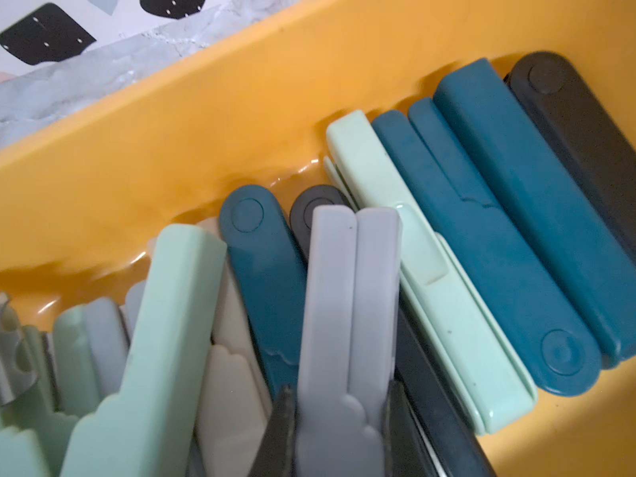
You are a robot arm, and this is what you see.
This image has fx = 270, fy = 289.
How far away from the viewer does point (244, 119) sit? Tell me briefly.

That's 12.2cm.

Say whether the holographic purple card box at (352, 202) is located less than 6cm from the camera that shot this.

I don't see a holographic purple card box.

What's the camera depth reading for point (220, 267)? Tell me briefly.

11.6cm or so.

